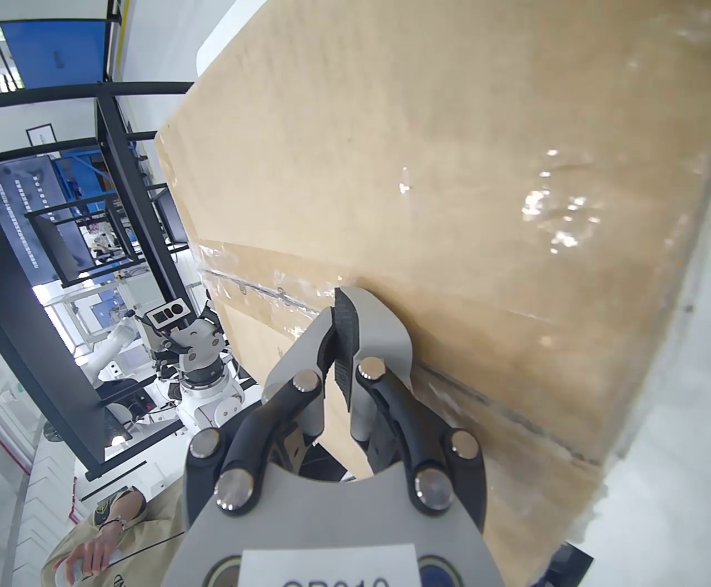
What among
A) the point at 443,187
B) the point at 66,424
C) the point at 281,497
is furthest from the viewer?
the point at 66,424

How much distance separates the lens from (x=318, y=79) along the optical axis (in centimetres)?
8.8

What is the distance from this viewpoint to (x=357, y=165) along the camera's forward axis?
0.092 meters

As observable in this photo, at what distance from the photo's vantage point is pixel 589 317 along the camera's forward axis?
6.2 cm

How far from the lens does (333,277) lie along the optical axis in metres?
0.127

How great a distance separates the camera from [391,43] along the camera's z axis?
7.0 cm

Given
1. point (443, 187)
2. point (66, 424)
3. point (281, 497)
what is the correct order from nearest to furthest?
1. point (281, 497)
2. point (443, 187)
3. point (66, 424)

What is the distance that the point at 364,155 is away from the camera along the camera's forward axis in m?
0.088

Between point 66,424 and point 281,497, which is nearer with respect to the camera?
point 281,497

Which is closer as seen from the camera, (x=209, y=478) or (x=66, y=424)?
(x=209, y=478)

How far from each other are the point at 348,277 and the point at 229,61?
0.112 meters

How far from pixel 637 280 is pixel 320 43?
0.109 m

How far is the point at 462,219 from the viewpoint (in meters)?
0.076

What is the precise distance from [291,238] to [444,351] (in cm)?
9.0

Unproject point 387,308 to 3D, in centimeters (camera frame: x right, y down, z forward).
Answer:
(1.6, 0.8, 10.9)

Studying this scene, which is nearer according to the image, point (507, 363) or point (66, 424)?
point (507, 363)

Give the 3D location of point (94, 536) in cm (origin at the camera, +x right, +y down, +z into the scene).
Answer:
(-66.0, 64.1, 63.0)

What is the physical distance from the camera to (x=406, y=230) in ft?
0.299

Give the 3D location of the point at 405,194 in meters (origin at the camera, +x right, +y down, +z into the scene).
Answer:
(0.019, -0.031, 0.086)

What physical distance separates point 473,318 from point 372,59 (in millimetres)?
84

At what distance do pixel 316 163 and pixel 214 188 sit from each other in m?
0.116

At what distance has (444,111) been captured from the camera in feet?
0.223
